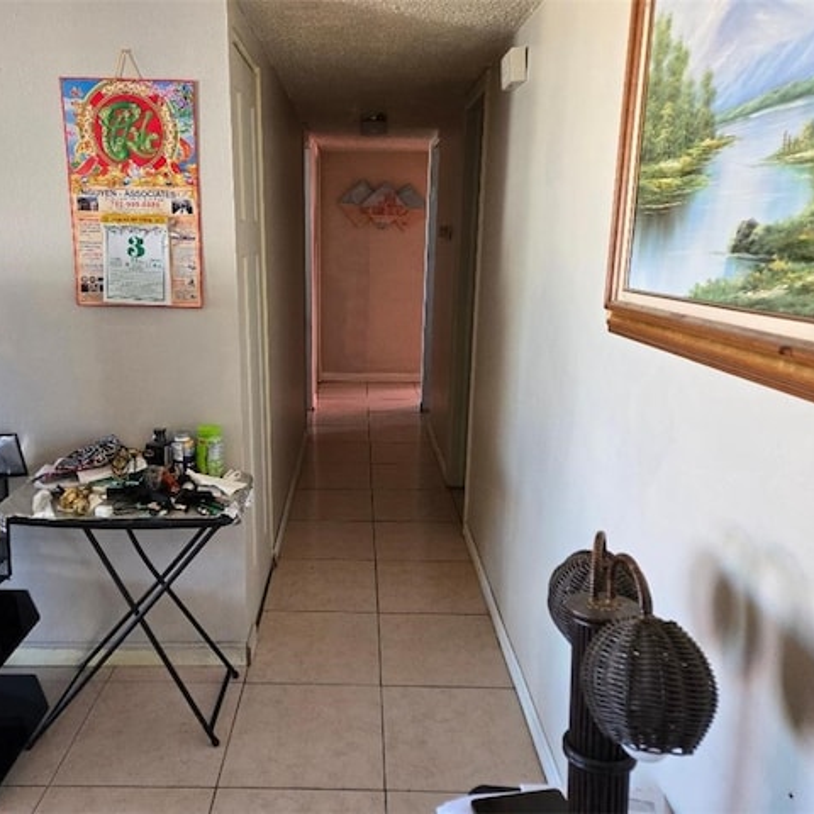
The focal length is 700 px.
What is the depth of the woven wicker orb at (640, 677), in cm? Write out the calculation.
Opposite edges: (648, 614), (649, 756)
True size ≈ 16.3 cm
Apparent size = √((649 - 648)² + (756 - 614)²) = 142 px
Distance from the camera = focal length × true size / apparent size = 700 × 16.3 / 142 = 80.4 cm
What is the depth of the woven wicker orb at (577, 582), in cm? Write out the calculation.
Opposite edges: (549, 615), (629, 568)
True size ≈ 13.9 cm
Apparent size = √((629 - 549)² + (615 - 568)²) = 93 px
Distance from the camera = focal length × true size / apparent size = 700 × 13.9 / 93 = 104.6 cm
